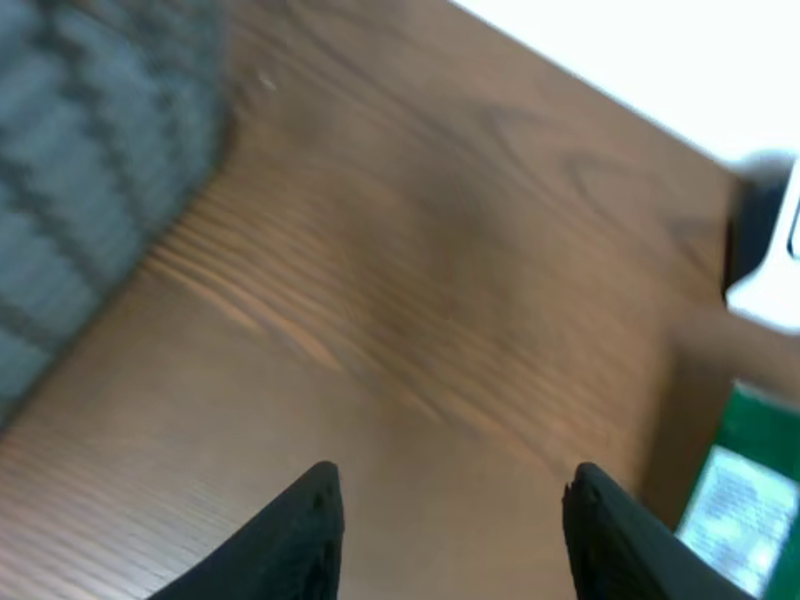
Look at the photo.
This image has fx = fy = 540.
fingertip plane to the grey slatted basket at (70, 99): 11.4 cm
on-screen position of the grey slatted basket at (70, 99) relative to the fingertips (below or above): above
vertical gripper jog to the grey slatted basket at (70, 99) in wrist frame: 5.4 cm up
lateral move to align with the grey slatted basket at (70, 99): 12.3 cm left
